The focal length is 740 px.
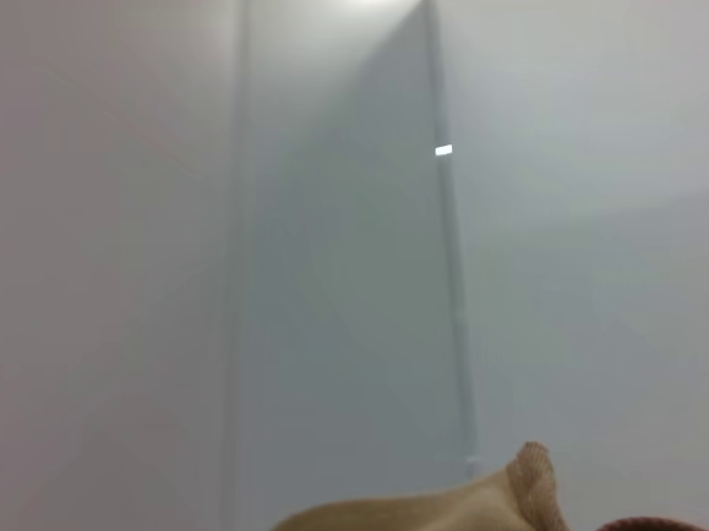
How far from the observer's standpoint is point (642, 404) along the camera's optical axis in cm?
89.3

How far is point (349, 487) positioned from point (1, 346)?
389 millimetres

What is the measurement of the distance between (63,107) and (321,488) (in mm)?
398

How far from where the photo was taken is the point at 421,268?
3.170 feet

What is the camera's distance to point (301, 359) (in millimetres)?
706

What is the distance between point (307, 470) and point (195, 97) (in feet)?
1.140

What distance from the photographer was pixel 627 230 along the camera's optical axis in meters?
0.944

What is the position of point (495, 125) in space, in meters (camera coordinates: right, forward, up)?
(0.201, 1.074, 0.201)

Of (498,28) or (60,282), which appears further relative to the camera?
(498,28)

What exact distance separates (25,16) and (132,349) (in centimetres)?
23.9

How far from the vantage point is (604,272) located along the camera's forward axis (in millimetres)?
949

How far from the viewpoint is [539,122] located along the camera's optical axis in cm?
103.8

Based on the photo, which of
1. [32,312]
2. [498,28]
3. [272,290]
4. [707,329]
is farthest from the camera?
[498,28]

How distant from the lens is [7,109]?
1.585 ft

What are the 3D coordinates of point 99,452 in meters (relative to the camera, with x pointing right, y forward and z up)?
(-0.166, 0.489, -0.122)

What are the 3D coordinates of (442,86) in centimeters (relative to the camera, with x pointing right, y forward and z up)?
(13.3, 112.8, 27.0)

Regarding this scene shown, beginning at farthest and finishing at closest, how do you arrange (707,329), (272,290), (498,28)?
(498,28), (707,329), (272,290)

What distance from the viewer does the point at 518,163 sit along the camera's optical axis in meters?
1.043

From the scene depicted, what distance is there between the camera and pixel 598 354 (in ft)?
3.058

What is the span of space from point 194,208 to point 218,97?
12.0 centimetres

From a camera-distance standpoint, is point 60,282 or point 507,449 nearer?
point 60,282

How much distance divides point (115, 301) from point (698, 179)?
709 mm

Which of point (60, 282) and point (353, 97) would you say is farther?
point (353, 97)
